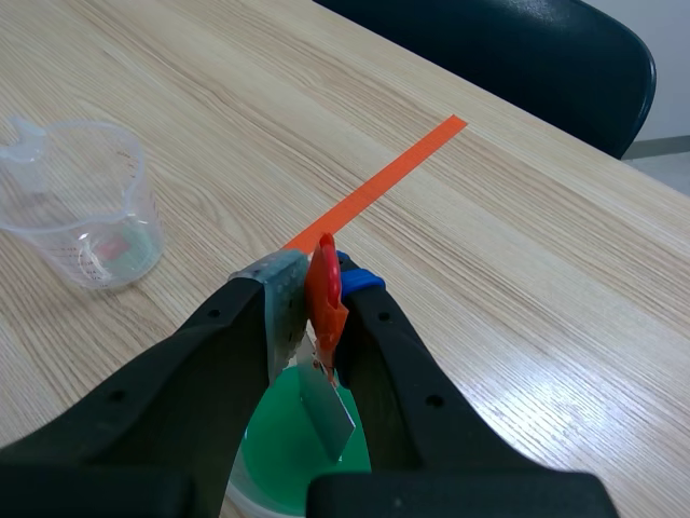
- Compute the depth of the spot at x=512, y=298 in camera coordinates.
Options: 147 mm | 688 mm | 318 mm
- 318 mm
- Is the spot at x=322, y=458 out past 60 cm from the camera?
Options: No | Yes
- No
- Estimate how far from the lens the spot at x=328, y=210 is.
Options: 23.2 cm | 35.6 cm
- 35.6 cm
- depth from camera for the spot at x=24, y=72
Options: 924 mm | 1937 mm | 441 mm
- 441 mm
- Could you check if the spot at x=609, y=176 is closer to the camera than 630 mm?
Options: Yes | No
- Yes
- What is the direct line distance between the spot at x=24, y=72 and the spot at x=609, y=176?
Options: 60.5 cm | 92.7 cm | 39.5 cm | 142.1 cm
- 60.5 cm
